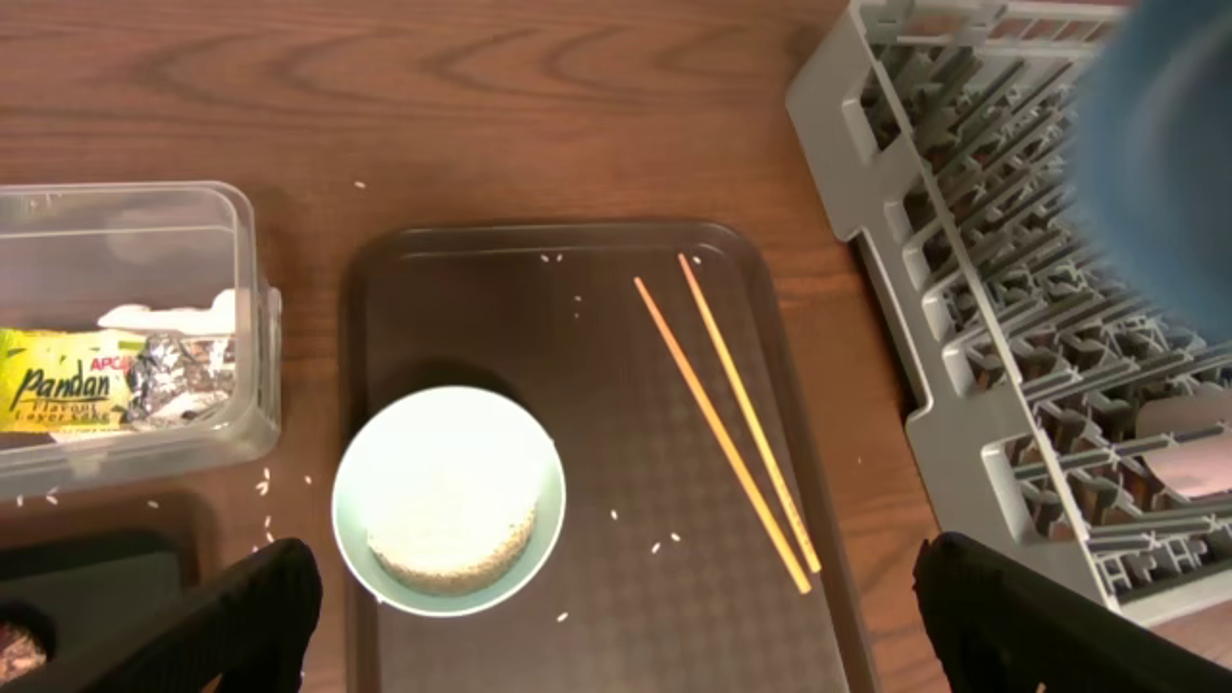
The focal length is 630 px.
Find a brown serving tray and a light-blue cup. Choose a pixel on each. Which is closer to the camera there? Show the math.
Brown serving tray: at (497, 308), depth ≈ 42.4 cm
Light-blue cup: at (455, 422), depth ≈ 36.1 cm
Compare the depths: 36.1 < 42.4
Closer: light-blue cup
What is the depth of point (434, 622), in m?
0.35
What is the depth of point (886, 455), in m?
0.46
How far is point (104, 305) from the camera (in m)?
0.36
